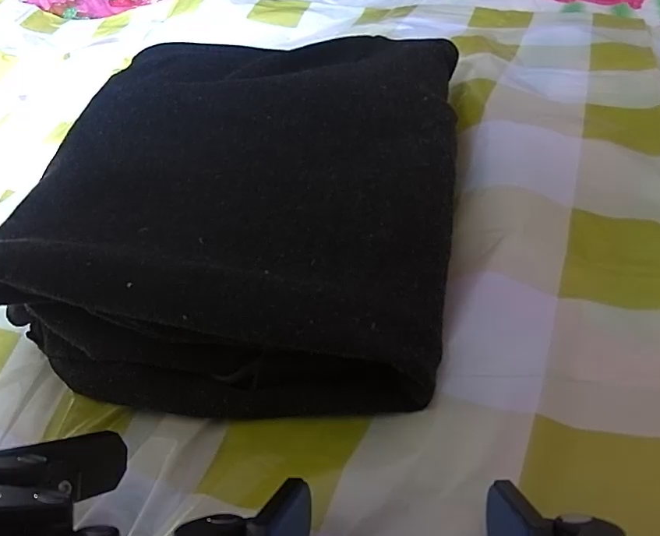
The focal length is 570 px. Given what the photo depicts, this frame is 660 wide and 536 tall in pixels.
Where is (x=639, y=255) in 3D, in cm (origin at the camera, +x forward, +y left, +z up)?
(22.1, -12.9, 0.9)

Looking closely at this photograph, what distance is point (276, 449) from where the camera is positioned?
197 millimetres

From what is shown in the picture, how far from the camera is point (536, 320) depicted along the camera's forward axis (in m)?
0.207

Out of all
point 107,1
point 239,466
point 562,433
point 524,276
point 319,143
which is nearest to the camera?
point 562,433

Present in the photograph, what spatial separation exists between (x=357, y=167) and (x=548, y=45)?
26.7 centimetres

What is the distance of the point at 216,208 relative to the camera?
0.228 metres

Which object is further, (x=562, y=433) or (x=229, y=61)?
(x=229, y=61)

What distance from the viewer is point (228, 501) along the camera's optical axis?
0.188 meters

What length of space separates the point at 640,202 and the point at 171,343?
8.43 inches

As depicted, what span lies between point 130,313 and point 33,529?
4.35 inches

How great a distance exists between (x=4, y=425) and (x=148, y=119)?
0.170 metres

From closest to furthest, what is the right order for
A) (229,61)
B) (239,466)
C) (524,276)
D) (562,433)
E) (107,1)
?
(562,433), (239,466), (524,276), (229,61), (107,1)

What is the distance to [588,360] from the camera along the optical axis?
7.42 inches

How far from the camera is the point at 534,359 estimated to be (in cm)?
19.4

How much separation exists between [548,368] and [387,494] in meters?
0.071

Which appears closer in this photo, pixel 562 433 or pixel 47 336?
pixel 562 433

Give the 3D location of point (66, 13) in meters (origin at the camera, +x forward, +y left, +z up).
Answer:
(0.676, 0.358, 0.351)

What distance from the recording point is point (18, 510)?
0.088m

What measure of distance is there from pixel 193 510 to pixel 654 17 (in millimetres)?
539

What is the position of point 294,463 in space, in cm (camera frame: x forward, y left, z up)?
(18.9, 1.3, -6.6)

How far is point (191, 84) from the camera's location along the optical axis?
0.307m

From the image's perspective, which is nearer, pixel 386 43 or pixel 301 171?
pixel 301 171

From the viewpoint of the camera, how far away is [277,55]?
33.1 cm
